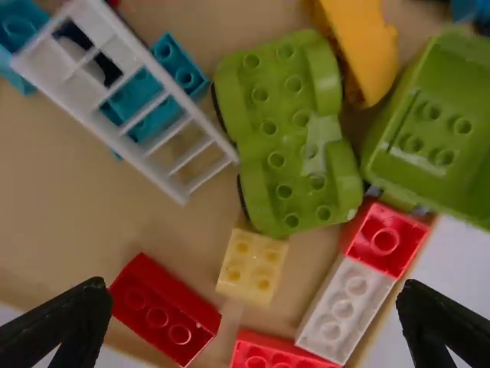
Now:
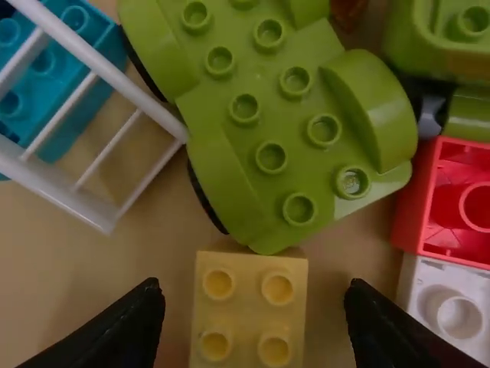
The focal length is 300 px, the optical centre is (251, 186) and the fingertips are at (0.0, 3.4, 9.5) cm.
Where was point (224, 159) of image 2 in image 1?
[258, 184]
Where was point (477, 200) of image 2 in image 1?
[382, 237]
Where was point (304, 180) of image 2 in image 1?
[298, 206]
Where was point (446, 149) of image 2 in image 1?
[376, 208]
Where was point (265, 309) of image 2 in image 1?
[261, 263]
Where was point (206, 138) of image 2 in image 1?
[251, 170]
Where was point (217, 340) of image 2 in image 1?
[235, 273]
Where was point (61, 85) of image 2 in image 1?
[168, 116]
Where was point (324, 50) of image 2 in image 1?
[330, 134]
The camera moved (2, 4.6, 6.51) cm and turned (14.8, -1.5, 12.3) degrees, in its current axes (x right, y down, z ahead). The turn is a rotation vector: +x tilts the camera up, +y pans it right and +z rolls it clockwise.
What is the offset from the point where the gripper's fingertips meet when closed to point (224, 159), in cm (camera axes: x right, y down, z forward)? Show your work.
Same point in image 1: (258, 184)
Lens distortion: small
With the camera's turn undone = (258, 184) rotated by (-14.8, 1.5, -12.3) degrees = (274, 260)
Shift in y = 260 - 159 = 101 px
Pixels from centre = 260 - 186 = 74 px
Depth = (focal length * move down - pixels from centre * move ahead) / shift = (300 * 4.6 - 74 * 6.51) / 101 = (1380 - 481.74) / 101 = 898.26 / 101 = 8.9 cm
Right of the camera = (x - centre x) * depth / focal length = (224 - 251) * 8.9 / 300 = -0.8 cm
Down from the camera = (y - centre y) * depth / focal length = (159 - 186) * 8.9 / 300 = -0.8 cm
From the fingertips = (right, down, depth) - fingertips = (-0.8, -0.8, 8.9) - (0.0, 3.4, 9.5) = (-0.8, -4.2, -0.6) cm
Between the fingers? no
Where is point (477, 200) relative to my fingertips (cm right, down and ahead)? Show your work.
Same point in image 1: (382, 237)
Lens distortion: small
With the camera's turn undone = (382, 237) rotated by (-14.8, 1.5, -12.3) degrees = (418, 289)
Shift in y = 289 - 200 = 89 px
Pixels from centre = 289 - 186 = 103 px
Depth = (focal length * move down - pixels from centre * move ahead) / shift = (300 * 4.6 - 103 * 6.51) / 89 = (1380 - 670.53) / 89 = 709.47 / 89 = 8.0 cm
Right of the camera = (x - centre x) * depth / focal length = (477 - 251) * 8.0 / 300 = 6.0 cm
Down from the camera = (y - centre y) * depth / focal length = (200 - 186) * 8.0 / 300 = 0.4 cm
From the fingertips = (right, down, depth) - fingertips = (6.0, 0.4, 8.0) - (0.0, 3.4, 9.5) = (6.0, -3.0, -1.5) cm
Between the fingers? no
